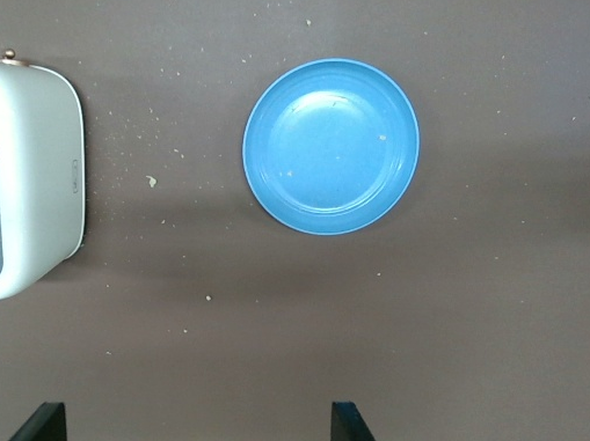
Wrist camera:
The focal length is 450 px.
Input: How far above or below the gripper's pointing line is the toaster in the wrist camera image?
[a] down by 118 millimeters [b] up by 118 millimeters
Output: [b]
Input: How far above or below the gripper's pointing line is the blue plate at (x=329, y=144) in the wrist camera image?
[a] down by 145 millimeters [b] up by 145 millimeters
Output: [b]
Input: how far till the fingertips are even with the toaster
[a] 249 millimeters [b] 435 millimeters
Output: [a]
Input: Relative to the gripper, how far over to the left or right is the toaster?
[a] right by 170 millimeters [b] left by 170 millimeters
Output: [b]
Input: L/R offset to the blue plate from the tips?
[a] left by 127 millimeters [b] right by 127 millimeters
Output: [b]
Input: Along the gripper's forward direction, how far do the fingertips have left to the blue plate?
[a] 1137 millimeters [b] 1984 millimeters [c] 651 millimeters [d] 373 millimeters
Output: [d]
